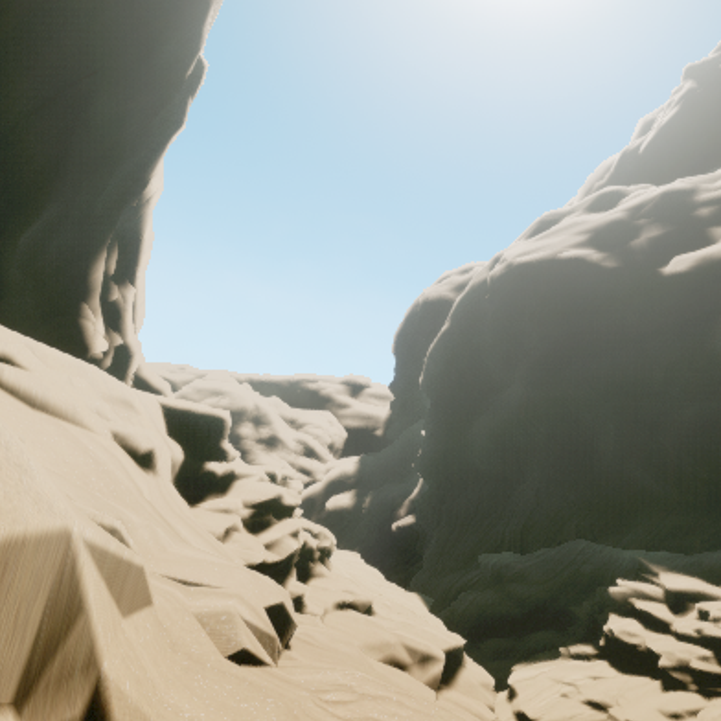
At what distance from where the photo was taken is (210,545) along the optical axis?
7.81 m

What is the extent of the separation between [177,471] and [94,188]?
1385cm

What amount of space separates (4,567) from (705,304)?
122 ft

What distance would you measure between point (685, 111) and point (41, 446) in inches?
2711

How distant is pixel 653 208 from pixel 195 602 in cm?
4651

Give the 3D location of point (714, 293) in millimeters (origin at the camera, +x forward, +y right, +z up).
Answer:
(32273, 19423, 3443)

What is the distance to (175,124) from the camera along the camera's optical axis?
21659mm

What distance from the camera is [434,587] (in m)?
42.0

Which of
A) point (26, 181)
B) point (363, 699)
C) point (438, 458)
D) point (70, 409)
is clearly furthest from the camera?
point (438, 458)

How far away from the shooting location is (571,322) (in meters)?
38.8

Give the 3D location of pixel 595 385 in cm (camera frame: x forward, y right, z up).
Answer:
(3496, 1416, -170)

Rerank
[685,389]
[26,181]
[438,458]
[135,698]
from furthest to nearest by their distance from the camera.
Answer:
[438,458] → [685,389] → [26,181] → [135,698]

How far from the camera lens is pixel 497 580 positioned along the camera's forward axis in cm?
2949

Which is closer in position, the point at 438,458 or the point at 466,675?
the point at 466,675

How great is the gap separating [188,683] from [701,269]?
3732cm

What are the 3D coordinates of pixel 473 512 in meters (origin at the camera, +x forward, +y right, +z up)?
(45.96, 9.22, -12.49)

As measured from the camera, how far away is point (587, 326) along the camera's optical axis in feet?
125

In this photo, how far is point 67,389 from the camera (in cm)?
676

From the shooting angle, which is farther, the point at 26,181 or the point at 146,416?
the point at 26,181

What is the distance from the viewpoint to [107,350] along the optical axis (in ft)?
85.4

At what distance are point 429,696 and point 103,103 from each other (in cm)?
1784

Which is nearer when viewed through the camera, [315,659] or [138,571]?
[138,571]

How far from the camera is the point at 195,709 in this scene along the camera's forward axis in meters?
2.20
